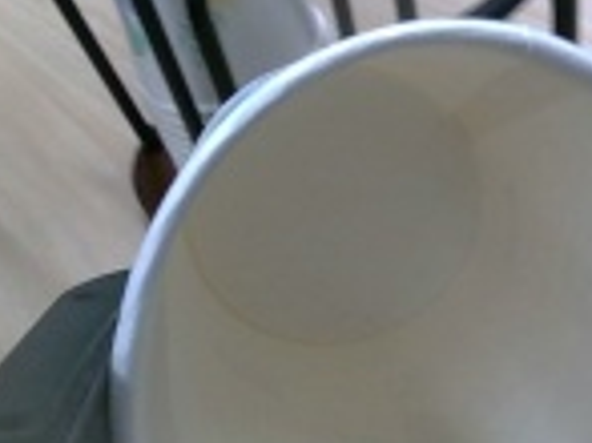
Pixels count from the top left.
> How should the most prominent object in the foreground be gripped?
It should be gripped gently so that its thin wall is not crushed.
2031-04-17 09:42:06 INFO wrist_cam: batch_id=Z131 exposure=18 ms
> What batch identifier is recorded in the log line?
The recorded batch identifier is Z131.
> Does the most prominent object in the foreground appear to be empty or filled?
It appears empty.
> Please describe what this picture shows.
The picture shows a slightly blurred close view into a pale, round container with a white rim, with dark rods, a whitish object and a light wood-toned surface behind it.
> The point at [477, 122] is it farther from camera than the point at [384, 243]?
No
